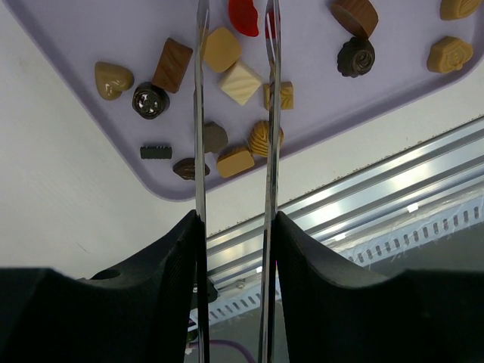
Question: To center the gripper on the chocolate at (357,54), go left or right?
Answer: right

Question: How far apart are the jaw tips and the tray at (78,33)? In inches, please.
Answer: 7.2

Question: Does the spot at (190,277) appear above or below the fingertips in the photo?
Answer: below

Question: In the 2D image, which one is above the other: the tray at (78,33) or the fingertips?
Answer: the tray at (78,33)

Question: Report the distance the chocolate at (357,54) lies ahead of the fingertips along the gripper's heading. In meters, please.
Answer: 0.130

